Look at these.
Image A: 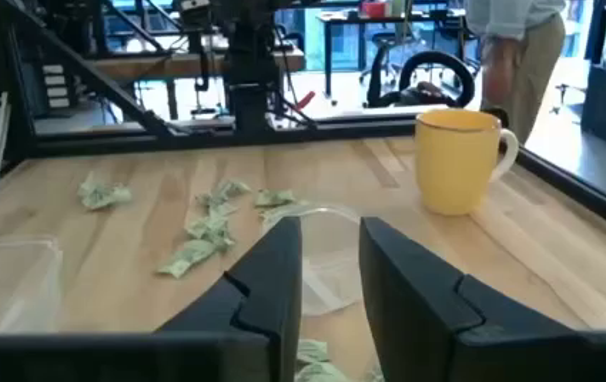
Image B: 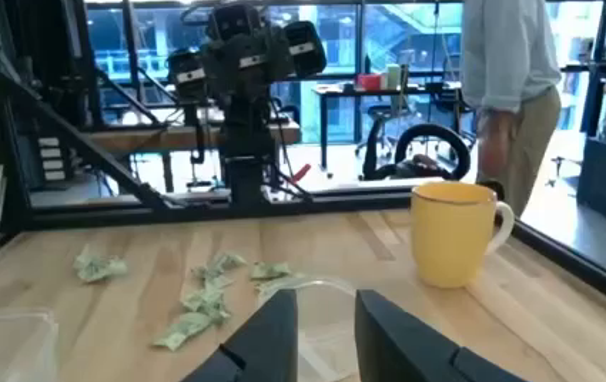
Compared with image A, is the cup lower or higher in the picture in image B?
lower
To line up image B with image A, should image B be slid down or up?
up
